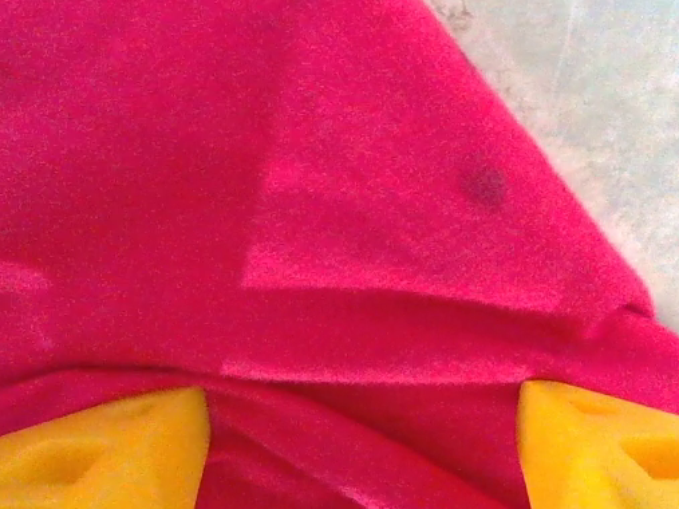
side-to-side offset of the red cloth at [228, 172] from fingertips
left: 2 cm
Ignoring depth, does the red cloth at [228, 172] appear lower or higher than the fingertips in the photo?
higher
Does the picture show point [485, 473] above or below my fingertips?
below
